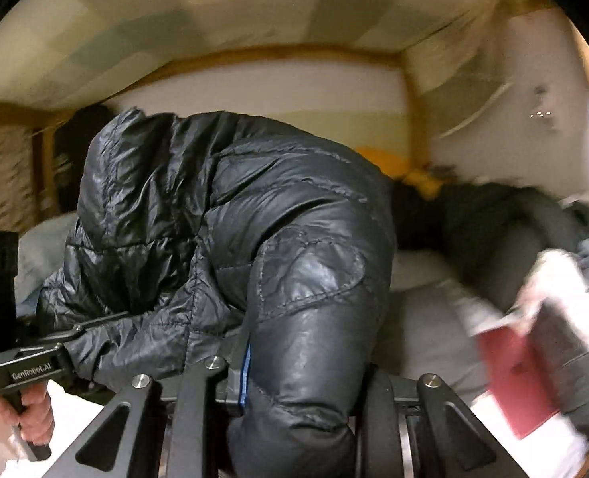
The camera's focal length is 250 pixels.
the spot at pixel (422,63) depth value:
0.795 meters
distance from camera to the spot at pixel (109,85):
0.692 meters
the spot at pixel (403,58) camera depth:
0.917 meters
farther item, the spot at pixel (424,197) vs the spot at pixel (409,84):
the spot at pixel (409,84)
